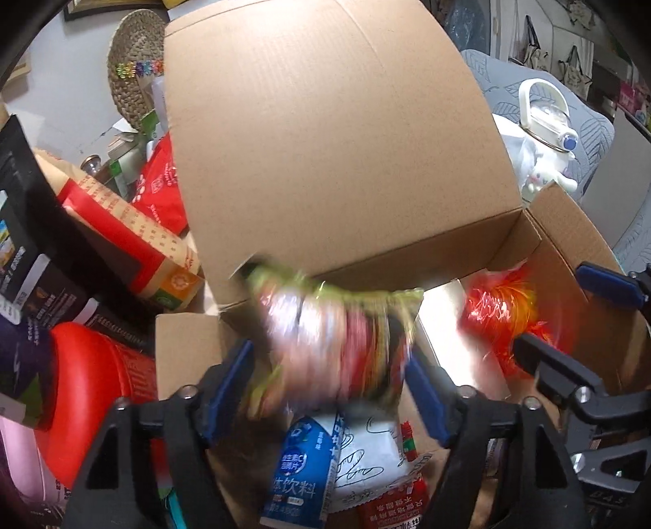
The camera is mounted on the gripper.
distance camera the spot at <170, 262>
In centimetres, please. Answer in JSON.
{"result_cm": 13.6}
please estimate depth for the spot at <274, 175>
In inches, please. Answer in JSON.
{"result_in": 4.9}
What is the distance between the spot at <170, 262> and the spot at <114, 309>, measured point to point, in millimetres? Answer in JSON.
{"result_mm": 61}
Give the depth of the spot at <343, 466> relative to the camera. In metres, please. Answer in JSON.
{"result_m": 0.109}
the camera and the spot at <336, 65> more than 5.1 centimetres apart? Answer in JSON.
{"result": true}
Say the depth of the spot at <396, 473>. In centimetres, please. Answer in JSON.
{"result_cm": 10.2}
